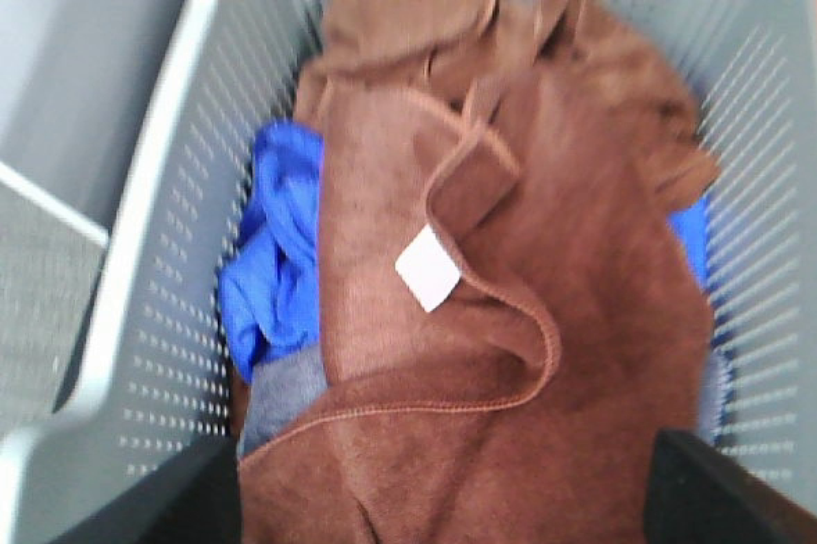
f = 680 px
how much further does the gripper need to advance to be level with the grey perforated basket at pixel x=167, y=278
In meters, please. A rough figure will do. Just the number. 0.17
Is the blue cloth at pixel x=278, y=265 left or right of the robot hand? left
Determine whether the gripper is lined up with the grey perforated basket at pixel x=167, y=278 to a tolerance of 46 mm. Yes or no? no
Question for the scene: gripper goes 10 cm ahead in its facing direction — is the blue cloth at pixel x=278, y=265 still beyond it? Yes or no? yes
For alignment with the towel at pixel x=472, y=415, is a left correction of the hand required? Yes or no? no
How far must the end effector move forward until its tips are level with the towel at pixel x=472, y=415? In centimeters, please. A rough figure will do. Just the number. 15
